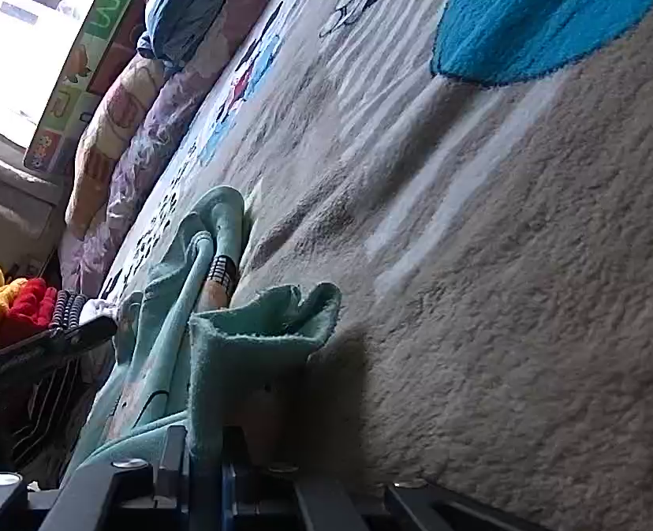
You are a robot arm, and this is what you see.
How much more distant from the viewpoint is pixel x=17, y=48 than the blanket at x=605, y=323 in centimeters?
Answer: 157.3 centimetres
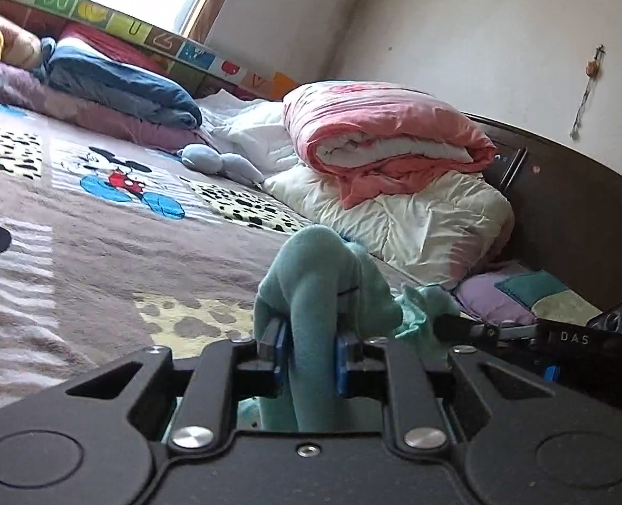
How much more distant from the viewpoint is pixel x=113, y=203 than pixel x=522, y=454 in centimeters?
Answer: 46.4 centimetres
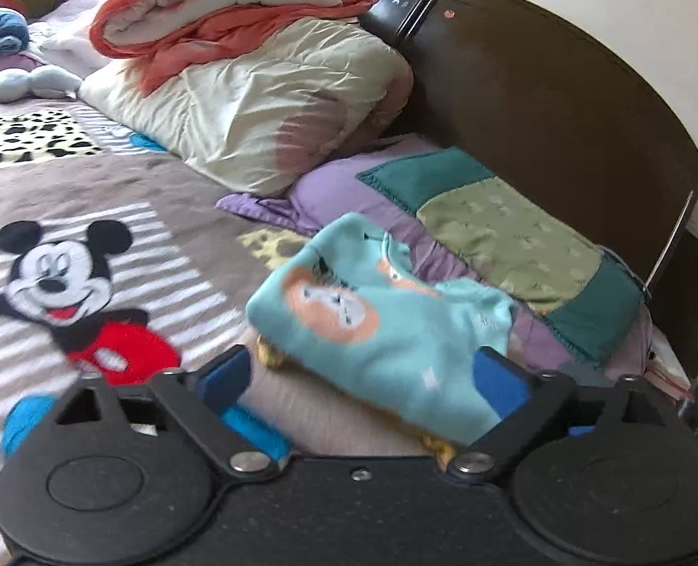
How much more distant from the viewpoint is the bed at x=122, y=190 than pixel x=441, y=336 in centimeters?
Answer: 16.5 centimetres
